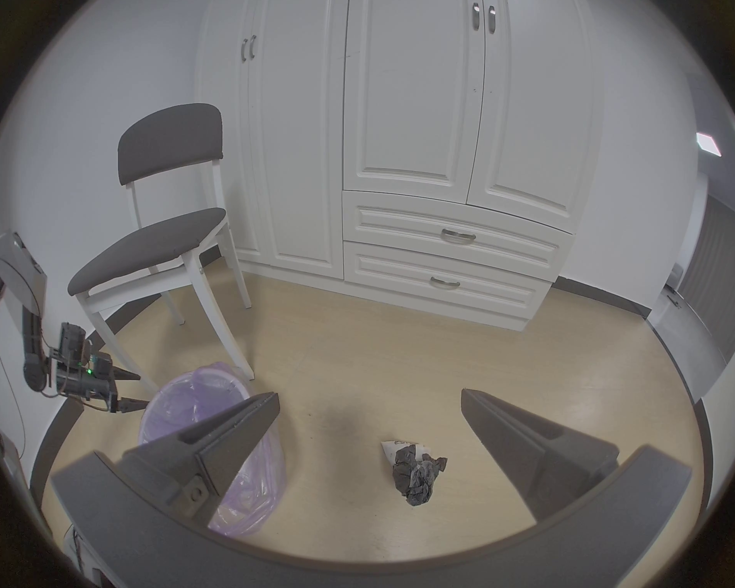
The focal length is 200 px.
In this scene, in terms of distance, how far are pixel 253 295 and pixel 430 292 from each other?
2.575 feet

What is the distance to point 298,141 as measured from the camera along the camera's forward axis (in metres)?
0.565

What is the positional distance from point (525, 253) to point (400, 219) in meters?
0.433

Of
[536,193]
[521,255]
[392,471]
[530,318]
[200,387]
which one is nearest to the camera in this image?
[200,387]

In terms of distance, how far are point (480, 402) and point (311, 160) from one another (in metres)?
0.763

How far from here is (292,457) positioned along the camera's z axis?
14.63 inches

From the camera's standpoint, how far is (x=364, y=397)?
1.689 feet

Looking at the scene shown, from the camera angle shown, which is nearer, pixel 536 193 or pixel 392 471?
pixel 392 471

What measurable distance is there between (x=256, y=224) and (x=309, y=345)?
60.1 cm

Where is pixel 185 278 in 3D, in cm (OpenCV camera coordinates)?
(-36.2, -3.0, 31.2)

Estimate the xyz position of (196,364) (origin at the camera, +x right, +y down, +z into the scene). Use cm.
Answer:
(-58.7, 24.3, 53.6)

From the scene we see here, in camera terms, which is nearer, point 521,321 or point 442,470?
point 442,470

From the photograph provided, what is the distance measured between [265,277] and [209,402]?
814 mm

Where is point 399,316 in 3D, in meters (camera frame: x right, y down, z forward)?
(0.131, 0.090, 0.801)

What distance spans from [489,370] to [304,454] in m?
0.606

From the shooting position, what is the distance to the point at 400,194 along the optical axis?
58.1cm

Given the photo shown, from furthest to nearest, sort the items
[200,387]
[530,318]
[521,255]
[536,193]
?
[530,318] > [521,255] > [536,193] > [200,387]

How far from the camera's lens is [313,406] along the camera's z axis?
0.483 meters

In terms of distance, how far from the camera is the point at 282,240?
82.3 cm

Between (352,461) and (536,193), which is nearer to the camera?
(352,461)

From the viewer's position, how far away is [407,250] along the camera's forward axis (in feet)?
2.245

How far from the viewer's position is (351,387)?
1.774ft

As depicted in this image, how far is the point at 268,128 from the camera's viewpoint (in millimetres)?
552
